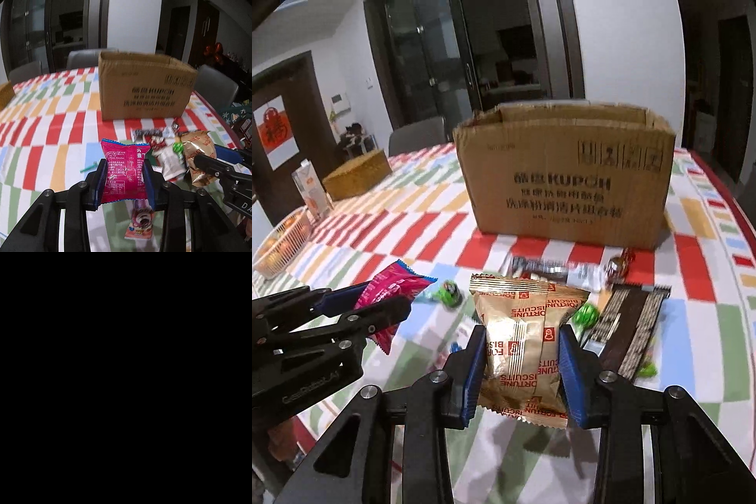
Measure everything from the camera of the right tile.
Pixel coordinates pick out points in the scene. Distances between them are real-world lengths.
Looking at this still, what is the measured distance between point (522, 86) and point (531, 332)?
11.641 ft

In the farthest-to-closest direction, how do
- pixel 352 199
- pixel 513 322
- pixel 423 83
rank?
pixel 423 83 → pixel 352 199 → pixel 513 322

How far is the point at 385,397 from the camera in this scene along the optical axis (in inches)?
2.52

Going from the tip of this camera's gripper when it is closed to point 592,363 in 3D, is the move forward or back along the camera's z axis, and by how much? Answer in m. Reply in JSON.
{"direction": "back", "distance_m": 0.048}

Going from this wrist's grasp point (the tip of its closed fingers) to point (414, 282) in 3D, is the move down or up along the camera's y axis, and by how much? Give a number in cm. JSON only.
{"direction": "up", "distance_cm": 2.5}

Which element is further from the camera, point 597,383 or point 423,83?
point 423,83

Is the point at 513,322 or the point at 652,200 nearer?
the point at 513,322

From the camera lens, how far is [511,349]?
10.4 cm

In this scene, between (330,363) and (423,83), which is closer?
(330,363)

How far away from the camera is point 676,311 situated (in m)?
0.19

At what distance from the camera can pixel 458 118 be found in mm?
1627

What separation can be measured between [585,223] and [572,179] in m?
0.06

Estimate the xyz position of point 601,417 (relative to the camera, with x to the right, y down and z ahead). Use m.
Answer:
(0.028, 0.049, 0.054)

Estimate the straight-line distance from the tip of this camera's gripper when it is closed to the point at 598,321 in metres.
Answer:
0.10

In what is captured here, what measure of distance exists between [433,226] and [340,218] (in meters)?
0.38

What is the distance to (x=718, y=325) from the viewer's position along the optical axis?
159mm

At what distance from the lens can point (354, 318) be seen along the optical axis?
0.368 feet

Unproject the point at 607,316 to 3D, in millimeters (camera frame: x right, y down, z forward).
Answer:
(90, 56, 189)

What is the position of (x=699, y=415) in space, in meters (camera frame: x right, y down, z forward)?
(0.058, 0.048, 0.040)

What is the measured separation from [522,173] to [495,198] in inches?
2.07

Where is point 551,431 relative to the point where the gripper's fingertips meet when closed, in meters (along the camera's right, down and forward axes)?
(0.022, 0.090, 0.015)

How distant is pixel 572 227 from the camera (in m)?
0.27

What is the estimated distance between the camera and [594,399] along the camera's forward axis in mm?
61

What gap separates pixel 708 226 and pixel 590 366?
1.126 feet

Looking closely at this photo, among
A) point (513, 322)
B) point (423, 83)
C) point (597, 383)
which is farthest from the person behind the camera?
point (423, 83)

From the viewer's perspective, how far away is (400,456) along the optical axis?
135 mm

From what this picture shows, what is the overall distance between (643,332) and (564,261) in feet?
0.43
